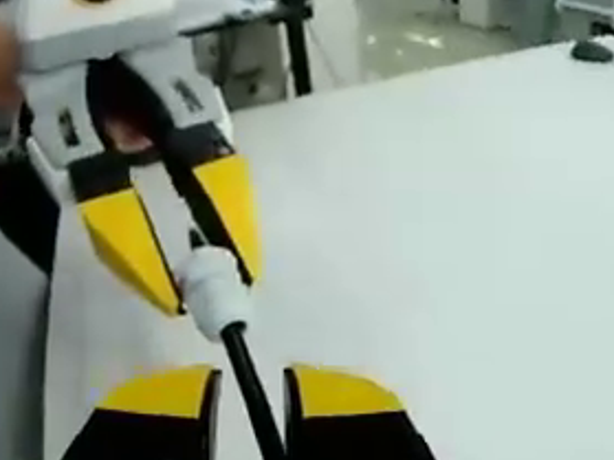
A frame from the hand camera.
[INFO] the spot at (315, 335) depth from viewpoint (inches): 12.4
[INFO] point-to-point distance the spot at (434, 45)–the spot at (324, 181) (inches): 144.3
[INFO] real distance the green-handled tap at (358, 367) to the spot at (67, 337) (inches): Can't see any green-handled tap
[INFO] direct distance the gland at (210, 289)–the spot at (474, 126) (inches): 19.9
